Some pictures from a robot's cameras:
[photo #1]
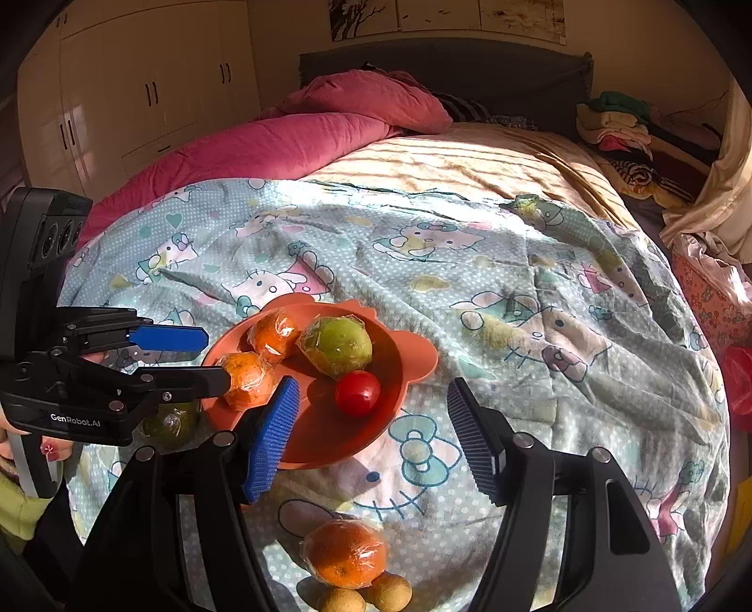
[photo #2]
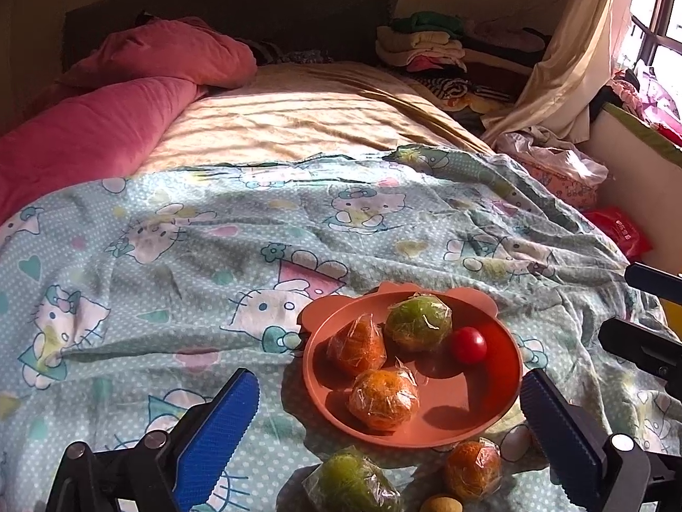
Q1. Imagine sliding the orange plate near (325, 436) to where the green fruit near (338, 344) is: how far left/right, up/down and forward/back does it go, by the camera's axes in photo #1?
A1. right: 0.7 centimeters, up: 5.5 centimeters and forward: 1.7 centimeters

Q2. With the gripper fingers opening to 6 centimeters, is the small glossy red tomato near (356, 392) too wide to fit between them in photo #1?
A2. no

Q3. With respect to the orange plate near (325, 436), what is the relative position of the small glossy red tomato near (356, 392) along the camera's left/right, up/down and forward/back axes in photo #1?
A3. right: 2.0 centimeters, up: 2.9 centimeters and forward: 0.2 centimeters

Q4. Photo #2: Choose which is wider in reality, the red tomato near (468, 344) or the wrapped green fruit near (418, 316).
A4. the wrapped green fruit

